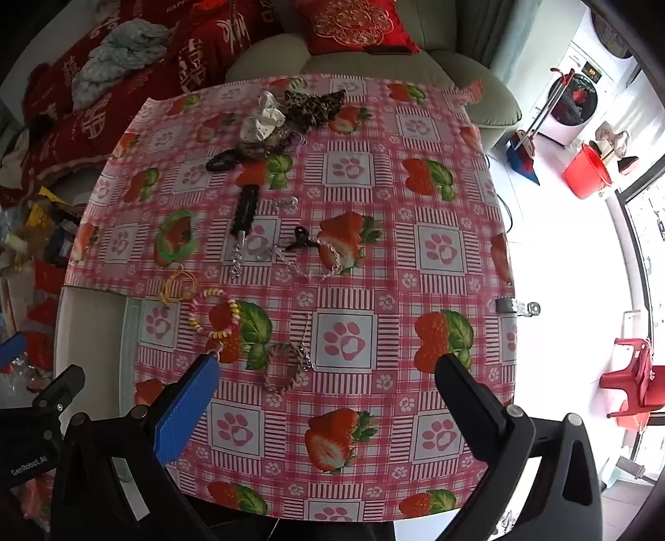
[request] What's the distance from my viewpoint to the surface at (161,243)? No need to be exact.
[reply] 33 centimetres
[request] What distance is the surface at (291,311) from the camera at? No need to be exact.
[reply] 30 centimetres
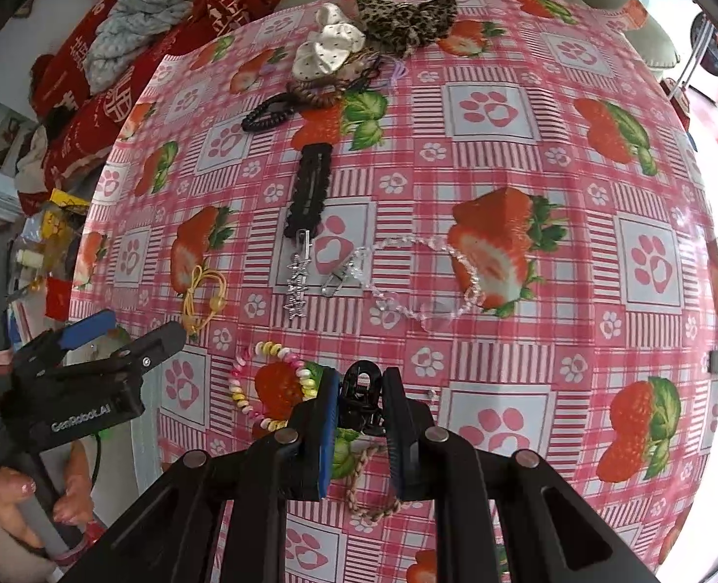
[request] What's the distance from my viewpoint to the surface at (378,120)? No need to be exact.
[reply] 22 centimetres
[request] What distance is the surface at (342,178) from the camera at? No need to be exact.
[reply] 22 centimetres
